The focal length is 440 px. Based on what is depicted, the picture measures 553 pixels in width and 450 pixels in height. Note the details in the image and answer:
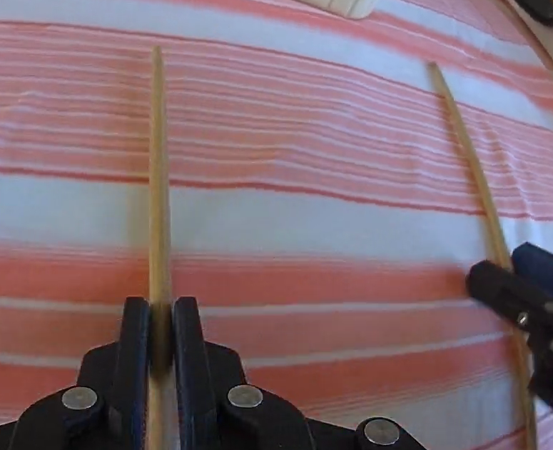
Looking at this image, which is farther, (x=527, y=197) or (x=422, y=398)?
(x=527, y=197)

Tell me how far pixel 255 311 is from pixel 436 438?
87mm

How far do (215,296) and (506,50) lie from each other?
368 millimetres

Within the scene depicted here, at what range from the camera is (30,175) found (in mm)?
127

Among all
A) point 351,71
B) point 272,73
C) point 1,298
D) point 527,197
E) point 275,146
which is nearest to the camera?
point 1,298

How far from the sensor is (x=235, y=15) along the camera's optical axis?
0.209 m

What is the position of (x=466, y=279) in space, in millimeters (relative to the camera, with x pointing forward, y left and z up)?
(187, -88, -25)

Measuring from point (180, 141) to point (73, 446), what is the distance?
0.118 meters

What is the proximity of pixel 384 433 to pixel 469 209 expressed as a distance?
6.56 inches

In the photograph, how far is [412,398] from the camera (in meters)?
0.148

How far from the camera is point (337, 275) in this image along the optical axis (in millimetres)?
158

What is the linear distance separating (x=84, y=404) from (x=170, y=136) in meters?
0.111

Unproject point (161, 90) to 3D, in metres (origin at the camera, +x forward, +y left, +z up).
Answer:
(0.163, 0.044, 0.053)

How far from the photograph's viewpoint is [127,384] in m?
0.076

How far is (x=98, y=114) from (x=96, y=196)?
0.116 ft

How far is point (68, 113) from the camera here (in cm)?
14.3

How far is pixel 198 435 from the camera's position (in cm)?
7.0

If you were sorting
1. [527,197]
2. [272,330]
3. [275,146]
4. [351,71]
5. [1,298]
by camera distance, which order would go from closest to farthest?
[1,298] < [272,330] < [275,146] < [351,71] < [527,197]

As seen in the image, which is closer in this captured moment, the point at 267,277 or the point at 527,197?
the point at 267,277

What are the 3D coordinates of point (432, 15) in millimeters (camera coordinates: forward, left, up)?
(317, -137, 163)

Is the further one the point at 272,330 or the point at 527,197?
the point at 527,197

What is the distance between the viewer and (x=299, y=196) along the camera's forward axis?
16.8 centimetres

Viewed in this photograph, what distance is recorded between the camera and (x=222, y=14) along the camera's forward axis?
0.676ft
